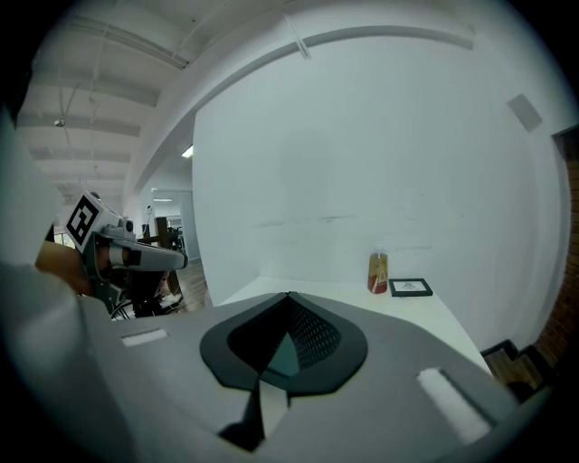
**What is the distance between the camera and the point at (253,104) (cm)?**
61.4 cm

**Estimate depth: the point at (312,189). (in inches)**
22.0 in

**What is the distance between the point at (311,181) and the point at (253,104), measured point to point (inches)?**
23.7 in

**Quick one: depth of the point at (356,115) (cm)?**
43.5 cm

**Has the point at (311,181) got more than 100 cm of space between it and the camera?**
No

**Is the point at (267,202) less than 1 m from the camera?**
Yes

